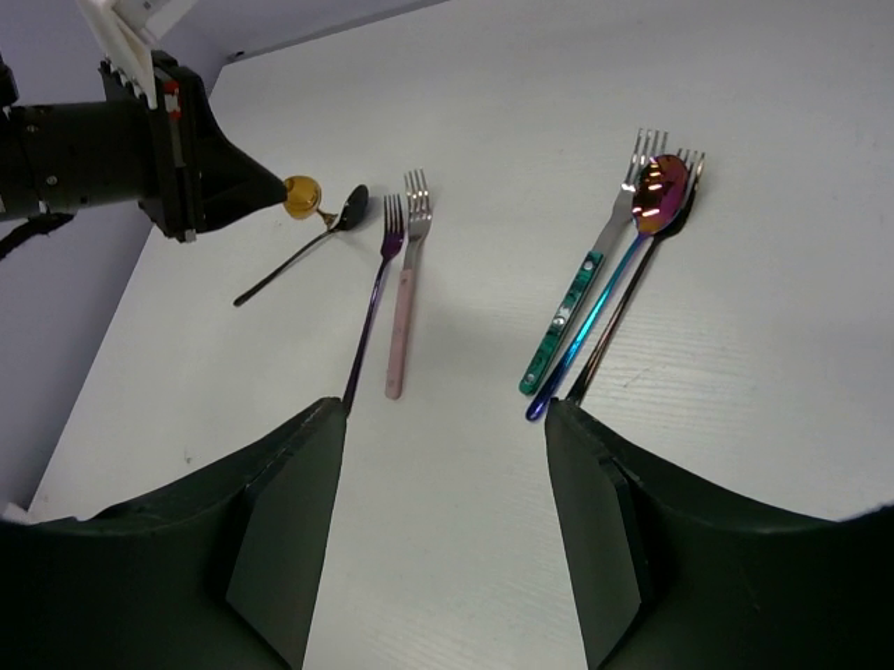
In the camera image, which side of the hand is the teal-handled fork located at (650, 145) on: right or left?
right
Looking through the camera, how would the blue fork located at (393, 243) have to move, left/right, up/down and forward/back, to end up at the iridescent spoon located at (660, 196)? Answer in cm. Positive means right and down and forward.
[+19.4, -1.0, -14.3]
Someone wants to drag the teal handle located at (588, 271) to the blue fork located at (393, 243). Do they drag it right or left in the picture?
left
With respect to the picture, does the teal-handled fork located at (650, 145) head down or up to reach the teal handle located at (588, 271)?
down
